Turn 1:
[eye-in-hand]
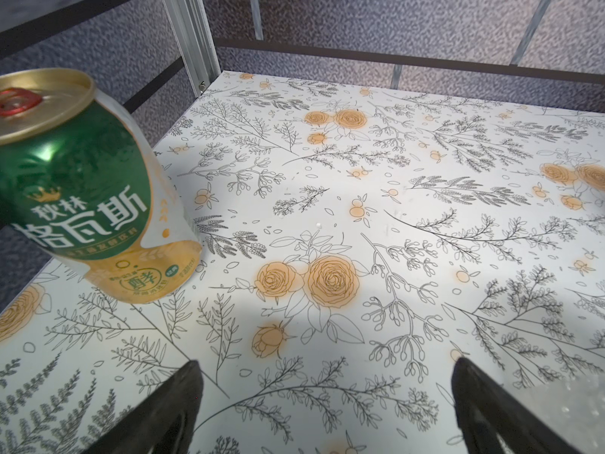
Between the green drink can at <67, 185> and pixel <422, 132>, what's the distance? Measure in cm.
30.3 cm
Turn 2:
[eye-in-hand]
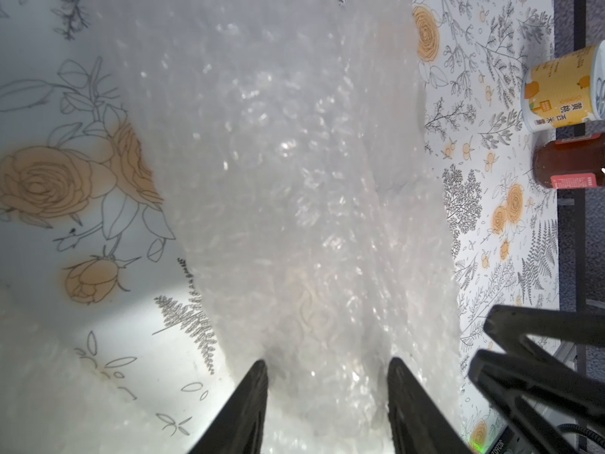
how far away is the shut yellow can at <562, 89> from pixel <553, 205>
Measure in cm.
17.3 cm
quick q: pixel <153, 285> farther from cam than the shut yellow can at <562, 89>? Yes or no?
no
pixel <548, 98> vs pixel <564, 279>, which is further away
pixel <564, 279>
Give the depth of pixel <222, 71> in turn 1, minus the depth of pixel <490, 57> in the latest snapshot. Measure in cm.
17.0 cm
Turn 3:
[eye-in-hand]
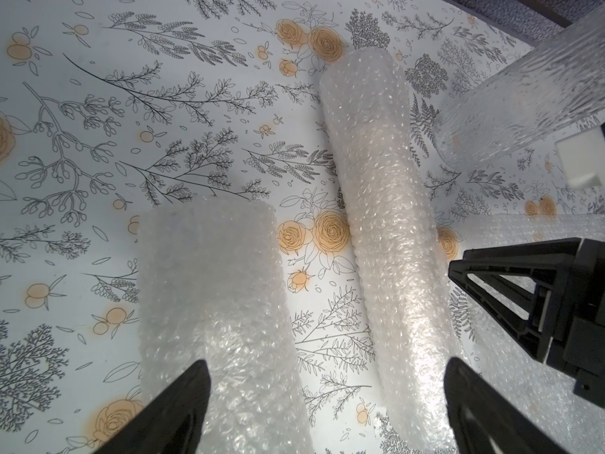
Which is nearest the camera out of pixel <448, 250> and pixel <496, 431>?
pixel <496, 431>
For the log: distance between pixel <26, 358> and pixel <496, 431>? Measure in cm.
25.7 cm
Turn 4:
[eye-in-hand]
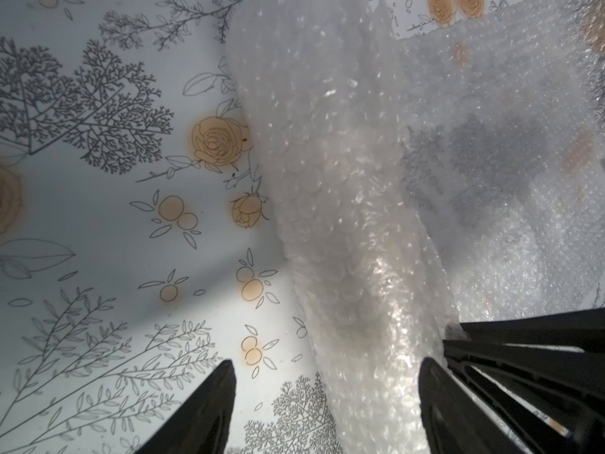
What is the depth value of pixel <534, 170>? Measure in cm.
24.0 cm
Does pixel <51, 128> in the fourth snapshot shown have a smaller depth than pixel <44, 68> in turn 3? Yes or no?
yes
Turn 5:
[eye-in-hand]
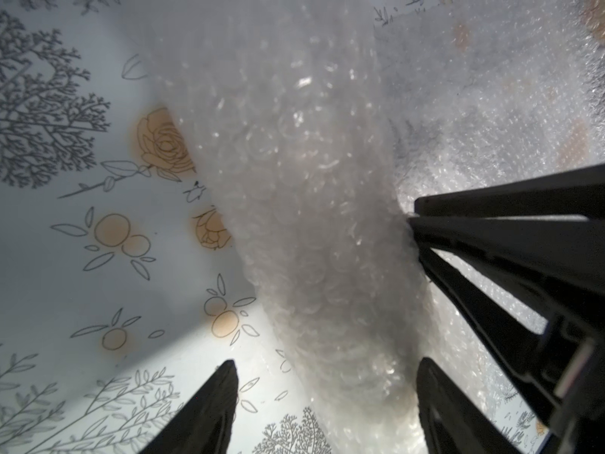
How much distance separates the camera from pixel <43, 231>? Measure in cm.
10.3 cm
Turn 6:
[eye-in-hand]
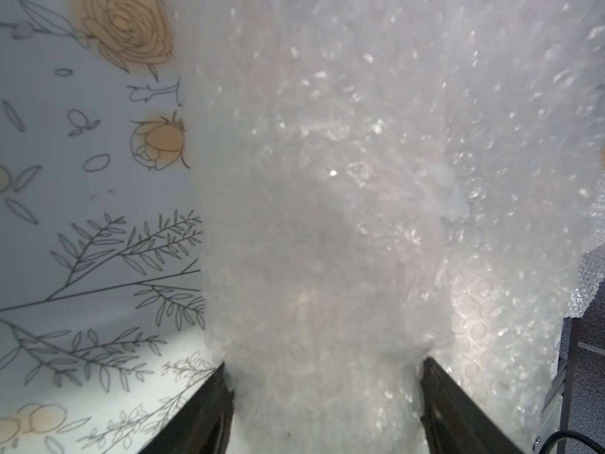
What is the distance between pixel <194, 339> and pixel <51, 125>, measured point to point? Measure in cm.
8.9 cm
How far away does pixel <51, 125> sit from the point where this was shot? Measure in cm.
8.9 cm
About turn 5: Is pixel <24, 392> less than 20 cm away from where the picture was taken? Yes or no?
yes
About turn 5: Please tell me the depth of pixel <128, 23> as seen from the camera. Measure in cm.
11.0 cm
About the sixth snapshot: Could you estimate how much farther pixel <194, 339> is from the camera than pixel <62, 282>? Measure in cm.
2.3 cm
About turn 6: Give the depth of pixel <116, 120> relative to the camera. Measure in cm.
9.7 cm
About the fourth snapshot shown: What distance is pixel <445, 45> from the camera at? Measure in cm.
20.4 cm
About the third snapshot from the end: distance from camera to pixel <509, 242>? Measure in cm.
22.8 cm
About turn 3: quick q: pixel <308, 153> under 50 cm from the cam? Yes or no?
yes
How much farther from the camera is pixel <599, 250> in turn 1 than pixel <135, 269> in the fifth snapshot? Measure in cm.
7.0 cm
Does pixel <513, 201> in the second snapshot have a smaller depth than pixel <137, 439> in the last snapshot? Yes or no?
no
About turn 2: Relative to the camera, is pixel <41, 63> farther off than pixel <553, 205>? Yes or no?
no
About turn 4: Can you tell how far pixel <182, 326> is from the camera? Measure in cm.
14.3 cm
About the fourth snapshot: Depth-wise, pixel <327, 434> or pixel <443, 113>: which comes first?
pixel <327, 434>
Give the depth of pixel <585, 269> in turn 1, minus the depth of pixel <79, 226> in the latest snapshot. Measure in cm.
8.1 cm
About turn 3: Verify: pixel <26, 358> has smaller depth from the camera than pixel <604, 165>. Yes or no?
no
